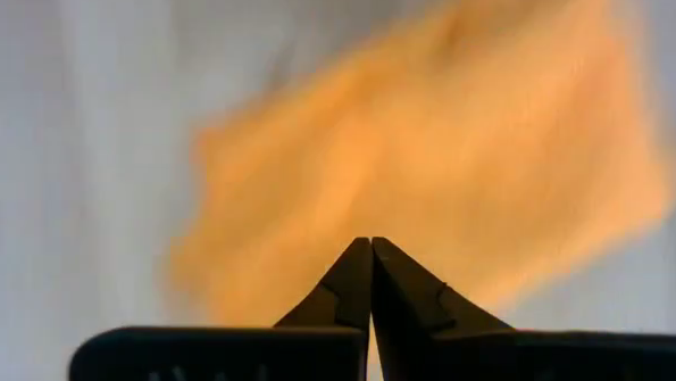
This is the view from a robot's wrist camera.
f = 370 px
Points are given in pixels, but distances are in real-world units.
* **spatial distance pixel (247, 135) to pixel (578, 189):** 13.3 cm
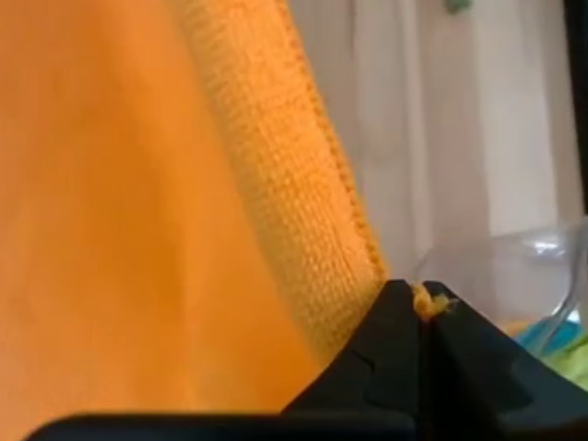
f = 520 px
* **spatial distance pixel (164, 278) to pixel (180, 385):** 4.4 cm
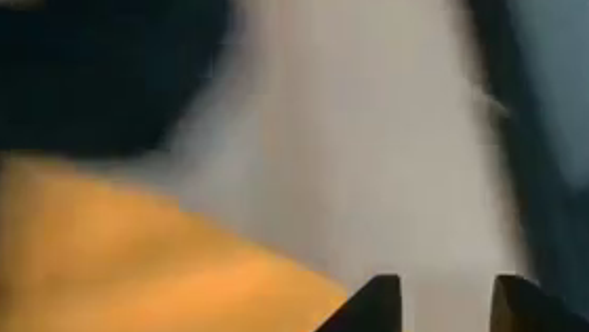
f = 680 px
* **spatial distance pixel (369, 110) to pixel (352, 167):** 2.6 cm
